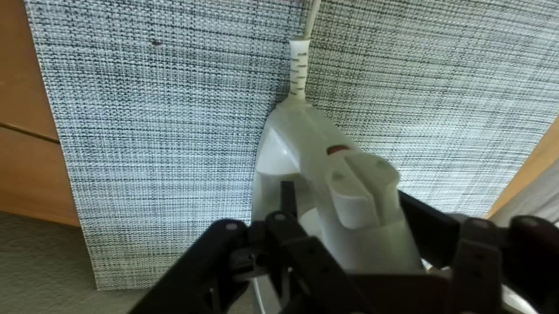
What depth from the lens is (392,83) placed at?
0.829 feet

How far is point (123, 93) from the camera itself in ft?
0.713

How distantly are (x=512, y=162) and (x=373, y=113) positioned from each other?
0.602ft

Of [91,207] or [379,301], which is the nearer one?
[379,301]

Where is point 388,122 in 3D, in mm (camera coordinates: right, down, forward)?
(92, -31, 274)

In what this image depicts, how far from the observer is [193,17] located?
0.199 m

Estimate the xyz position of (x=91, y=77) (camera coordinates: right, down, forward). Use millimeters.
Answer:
(-122, -53, 207)

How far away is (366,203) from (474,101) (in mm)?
220

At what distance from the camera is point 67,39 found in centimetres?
19.2

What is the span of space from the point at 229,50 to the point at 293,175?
0.096m

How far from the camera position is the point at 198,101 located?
23.1 centimetres

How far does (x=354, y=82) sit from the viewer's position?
245 millimetres

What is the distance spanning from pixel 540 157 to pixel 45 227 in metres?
0.486

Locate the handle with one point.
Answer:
(319,152)

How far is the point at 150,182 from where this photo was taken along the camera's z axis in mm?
264

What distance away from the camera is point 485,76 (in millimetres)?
269

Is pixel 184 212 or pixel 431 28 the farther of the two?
pixel 184 212

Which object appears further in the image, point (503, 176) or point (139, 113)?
point (503, 176)
